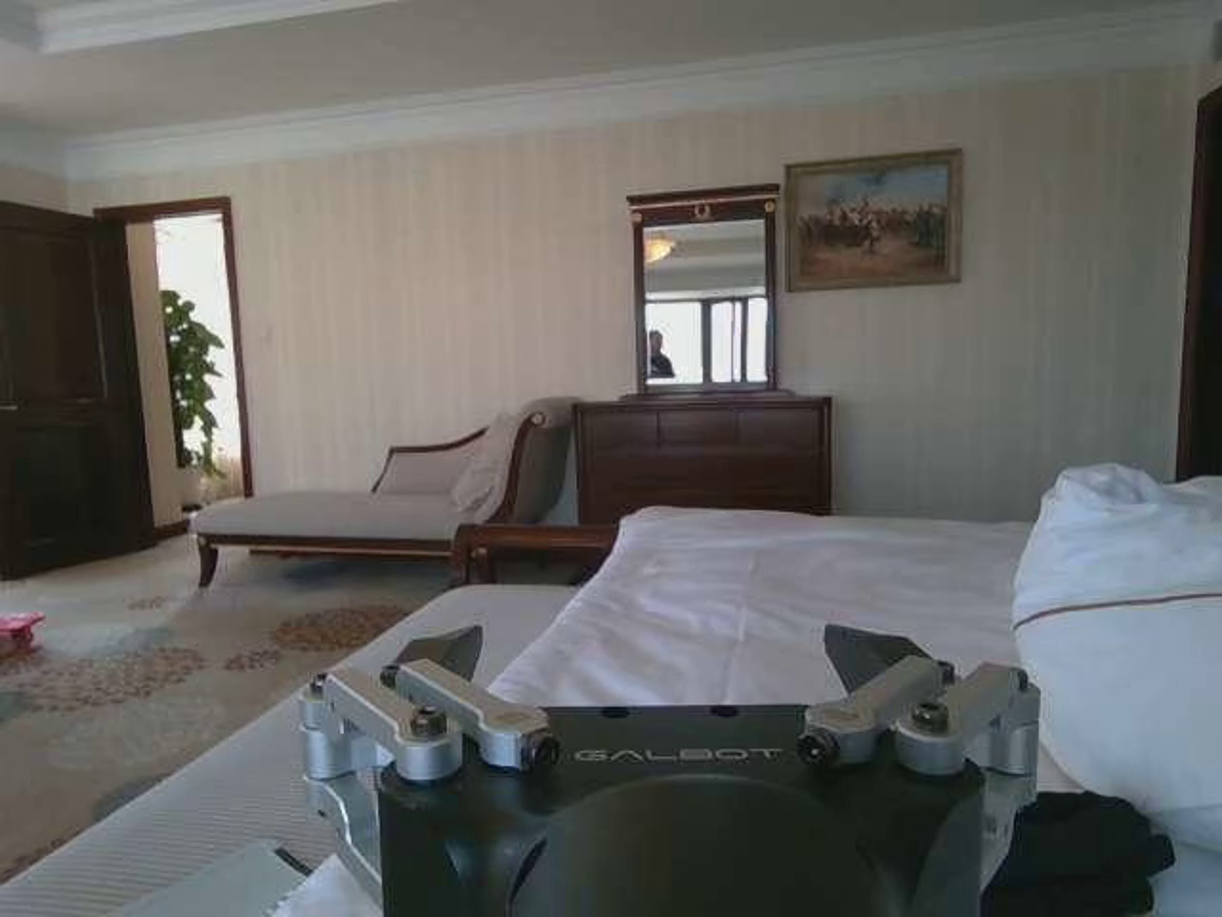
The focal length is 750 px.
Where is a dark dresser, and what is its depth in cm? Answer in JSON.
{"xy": [707, 449], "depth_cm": 335.2}
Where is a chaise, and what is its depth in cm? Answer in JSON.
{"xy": [503, 472], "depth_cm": 331.4}
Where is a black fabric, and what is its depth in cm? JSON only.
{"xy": [1083, 858], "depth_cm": 48.3}
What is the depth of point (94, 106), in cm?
386.0
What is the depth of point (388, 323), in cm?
409.8
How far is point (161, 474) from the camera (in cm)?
480.8
